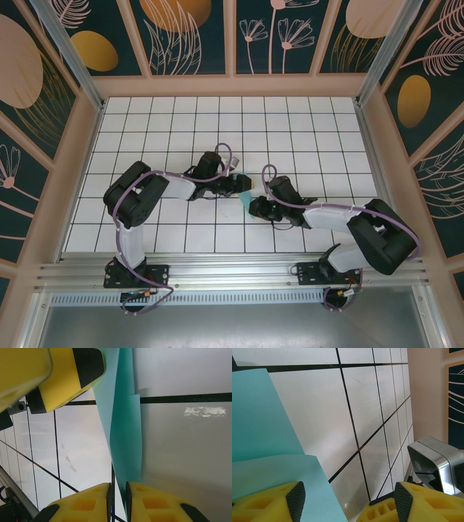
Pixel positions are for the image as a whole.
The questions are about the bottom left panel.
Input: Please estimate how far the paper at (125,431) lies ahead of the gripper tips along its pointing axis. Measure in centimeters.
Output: 2.6
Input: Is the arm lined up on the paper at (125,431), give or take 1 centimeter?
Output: No
